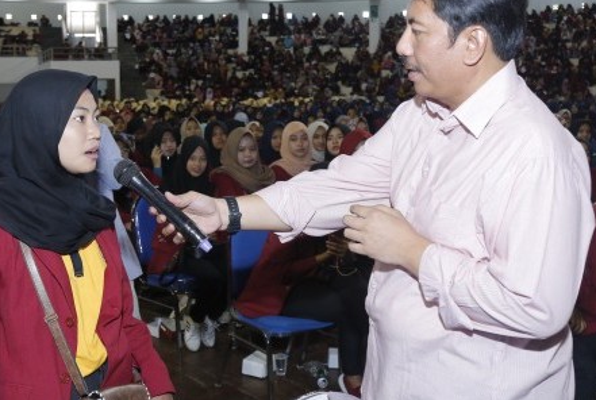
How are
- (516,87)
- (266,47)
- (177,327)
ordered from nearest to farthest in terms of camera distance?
(516,87) < (177,327) < (266,47)

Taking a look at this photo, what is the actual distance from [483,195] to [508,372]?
36 centimetres

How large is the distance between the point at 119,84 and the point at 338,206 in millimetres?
22420

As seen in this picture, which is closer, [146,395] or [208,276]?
[146,395]

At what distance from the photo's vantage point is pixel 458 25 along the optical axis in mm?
1586

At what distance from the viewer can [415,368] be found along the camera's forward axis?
1.69m

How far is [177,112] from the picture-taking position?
13186mm

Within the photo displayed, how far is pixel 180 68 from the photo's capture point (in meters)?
24.7

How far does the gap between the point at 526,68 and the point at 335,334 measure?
1801cm

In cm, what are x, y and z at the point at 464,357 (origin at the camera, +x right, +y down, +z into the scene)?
(33, 31, 163)

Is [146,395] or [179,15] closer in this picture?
[146,395]

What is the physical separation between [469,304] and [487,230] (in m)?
0.16

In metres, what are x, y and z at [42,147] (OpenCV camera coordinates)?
(-0.60, -0.12, 1.82)

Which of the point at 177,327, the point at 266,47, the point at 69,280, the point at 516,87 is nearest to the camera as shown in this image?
the point at 516,87

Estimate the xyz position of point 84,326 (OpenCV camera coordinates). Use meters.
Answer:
(-0.54, 0.32, 1.98)

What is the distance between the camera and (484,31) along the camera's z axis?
1595mm

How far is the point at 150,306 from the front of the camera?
5.83 metres

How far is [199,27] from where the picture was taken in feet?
87.1

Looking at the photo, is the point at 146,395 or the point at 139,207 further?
the point at 139,207

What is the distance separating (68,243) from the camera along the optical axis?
189 centimetres

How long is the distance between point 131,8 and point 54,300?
2873 cm

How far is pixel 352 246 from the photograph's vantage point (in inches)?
65.8

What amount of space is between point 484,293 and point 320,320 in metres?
2.63
